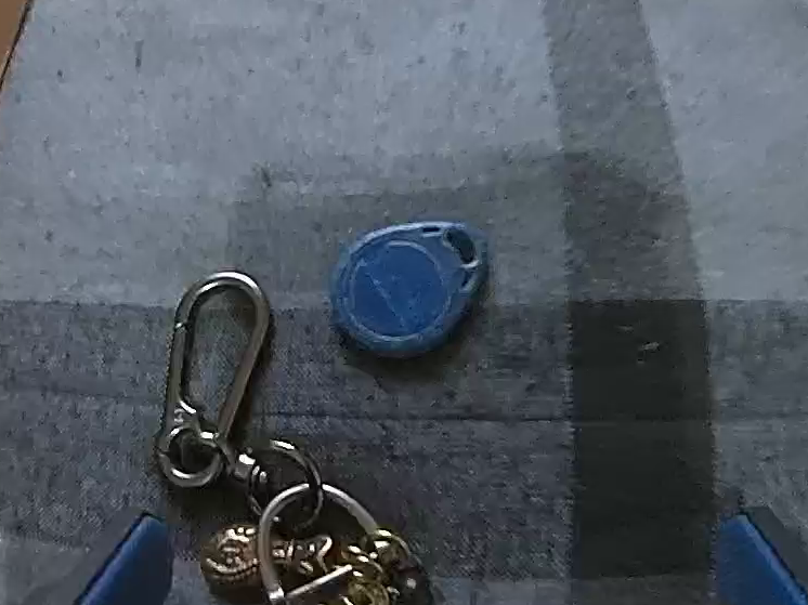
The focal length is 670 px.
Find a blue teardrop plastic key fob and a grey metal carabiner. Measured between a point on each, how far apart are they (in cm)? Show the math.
Blue teardrop plastic key fob: pixel (413, 290), depth ~ 13.2 cm
Grey metal carabiner: pixel (238, 423), depth ~ 12.5 cm
Offset across the image ~ 4.3 cm
Depth offset = 13.2 - 12.5 = 0.7 cm
Total distance = sqrt(offset across the image**2 + depth offset**2) = sqrt(4.3**2 + 0.7**2) = 4.4 cm
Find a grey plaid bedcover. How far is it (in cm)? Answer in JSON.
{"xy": [785, 58], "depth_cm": 15.3}
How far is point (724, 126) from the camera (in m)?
0.145
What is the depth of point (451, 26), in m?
0.157
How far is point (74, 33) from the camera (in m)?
0.161
